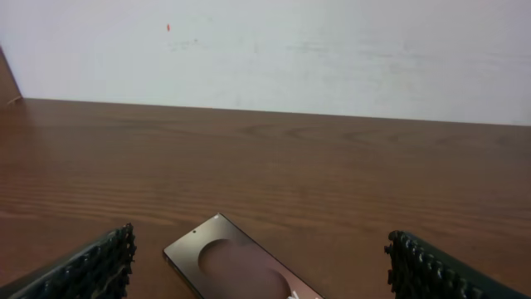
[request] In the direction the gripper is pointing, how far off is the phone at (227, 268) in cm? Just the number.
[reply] 11.4
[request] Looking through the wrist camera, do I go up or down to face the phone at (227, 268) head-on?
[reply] down
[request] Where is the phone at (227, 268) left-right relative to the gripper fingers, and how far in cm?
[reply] left: 3.9
